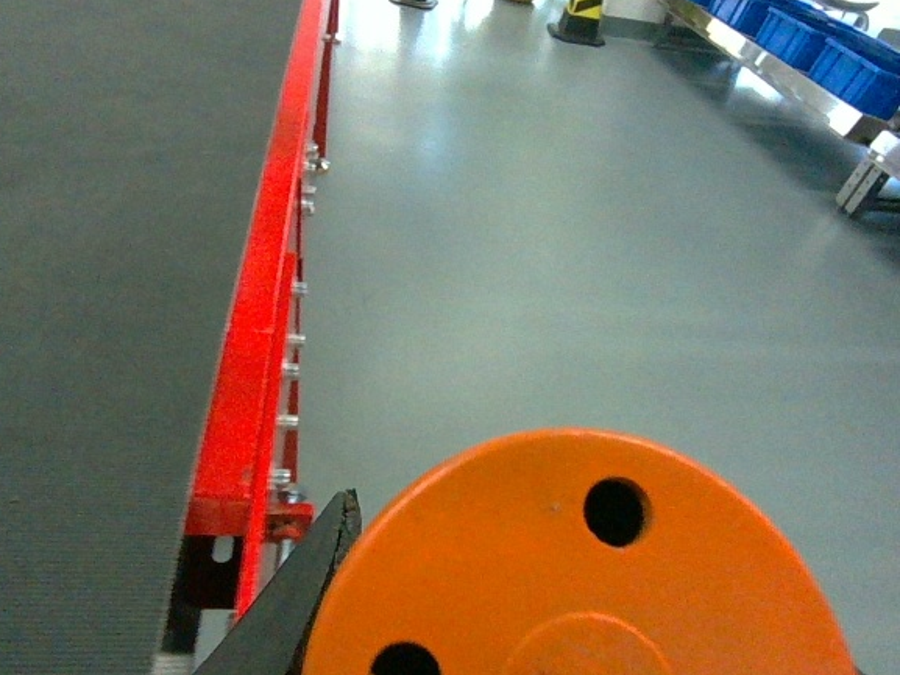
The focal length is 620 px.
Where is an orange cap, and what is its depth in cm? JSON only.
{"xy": [588, 588], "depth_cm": 6.8}
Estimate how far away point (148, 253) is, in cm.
44.7
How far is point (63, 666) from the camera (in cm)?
25.0
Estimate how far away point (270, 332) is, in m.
0.401
